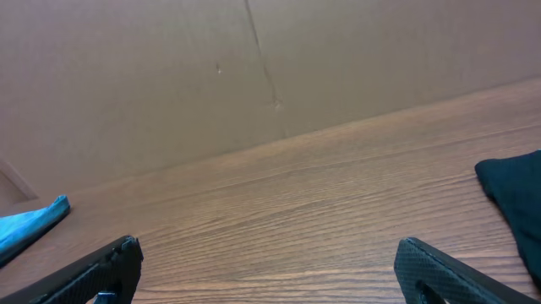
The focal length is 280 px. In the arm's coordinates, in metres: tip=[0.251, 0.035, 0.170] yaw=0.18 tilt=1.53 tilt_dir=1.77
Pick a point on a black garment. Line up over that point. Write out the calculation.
Black garment: pixel (510, 176)
Spot straight below the gripper: below the image
Gap right in the image: about 0.222 m
Gap up in the image: about 0.185 m
Image right, in the arm's axes = (cos(yaw), sin(yaw)) = (cos(0.18), sin(0.18)) = (0.984, 0.179)
Image up, in the arm's axes = (-sin(yaw), cos(yaw)) = (-0.179, 0.984)
Move = gap right * image right + gap up * image up = 0.222 * (0.984, 0.179) + 0.185 * (-0.179, 0.984) = (0.185, 0.222) m
Goal = tip + move = (0.251, 0.035) + (0.185, 0.222) = (0.436, 0.257) m
Length of the move = sqrt(0.185^2 + 0.222^2) = 0.289 m
Already lined up (within 0.02 m)? 0.289 >= 0.02, so no
